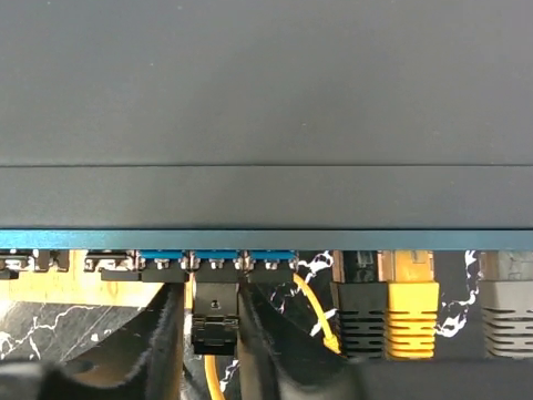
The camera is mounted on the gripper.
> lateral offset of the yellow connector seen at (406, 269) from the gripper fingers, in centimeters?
5.3 right
